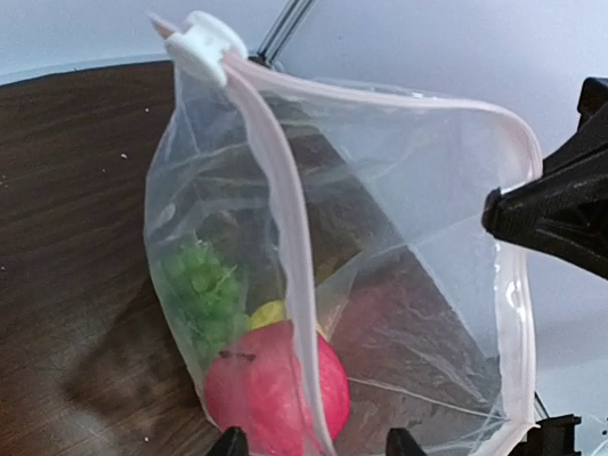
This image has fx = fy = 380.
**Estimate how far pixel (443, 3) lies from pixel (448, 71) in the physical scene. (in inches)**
4.2

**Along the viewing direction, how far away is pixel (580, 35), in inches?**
14.7

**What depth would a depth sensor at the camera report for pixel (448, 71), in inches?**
20.0

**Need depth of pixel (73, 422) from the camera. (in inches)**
9.3

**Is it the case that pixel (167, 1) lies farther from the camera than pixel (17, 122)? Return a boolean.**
true

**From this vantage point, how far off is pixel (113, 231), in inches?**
13.4

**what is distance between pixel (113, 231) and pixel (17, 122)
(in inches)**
7.1

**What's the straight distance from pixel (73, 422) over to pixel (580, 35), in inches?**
27.2

